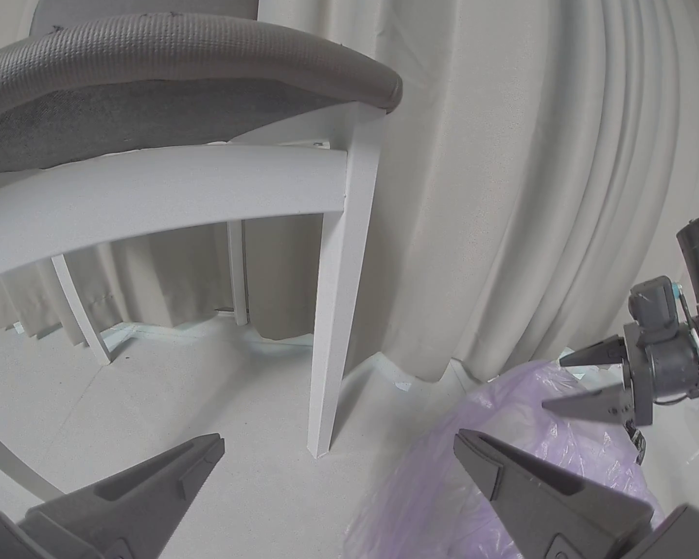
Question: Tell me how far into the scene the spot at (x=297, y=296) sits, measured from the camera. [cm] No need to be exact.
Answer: about 49 cm

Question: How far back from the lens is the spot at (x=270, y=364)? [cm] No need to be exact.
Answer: about 48 cm

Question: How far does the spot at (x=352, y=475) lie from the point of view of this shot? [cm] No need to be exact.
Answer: about 30 cm

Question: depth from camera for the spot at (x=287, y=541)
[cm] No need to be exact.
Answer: about 20 cm

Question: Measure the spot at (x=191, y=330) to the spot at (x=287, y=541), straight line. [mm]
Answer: about 494 mm

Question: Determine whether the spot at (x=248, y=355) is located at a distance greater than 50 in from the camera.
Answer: no

